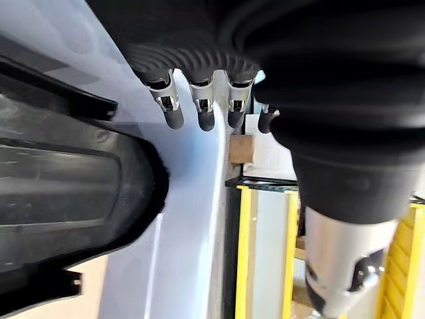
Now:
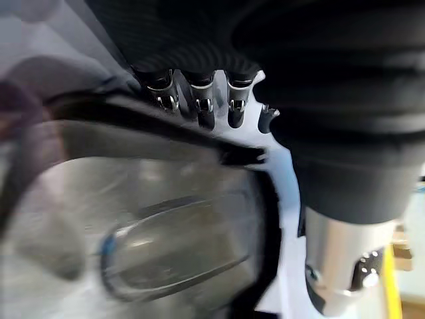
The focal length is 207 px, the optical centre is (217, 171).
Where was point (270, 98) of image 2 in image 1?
on the gripper
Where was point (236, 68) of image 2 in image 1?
on the gripper
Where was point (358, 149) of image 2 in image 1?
on the gripper
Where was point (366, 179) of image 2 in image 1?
on the gripper
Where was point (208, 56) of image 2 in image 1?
on the gripper
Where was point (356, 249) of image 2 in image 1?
on the gripper
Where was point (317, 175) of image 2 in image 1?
on the gripper
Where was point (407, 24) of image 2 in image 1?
on the gripper
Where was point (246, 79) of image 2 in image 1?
on the gripper
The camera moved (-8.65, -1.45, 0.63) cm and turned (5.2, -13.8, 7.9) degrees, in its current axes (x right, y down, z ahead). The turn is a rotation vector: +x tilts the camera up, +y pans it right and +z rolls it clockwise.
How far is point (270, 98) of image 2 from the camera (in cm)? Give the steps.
Same point in image 1: it moves with the camera, so can't triangulate
Depth: about 6.1 cm
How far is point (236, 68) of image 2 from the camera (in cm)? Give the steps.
Same point in image 1: it moves with the camera, so can't triangulate
Depth: about 7.5 cm
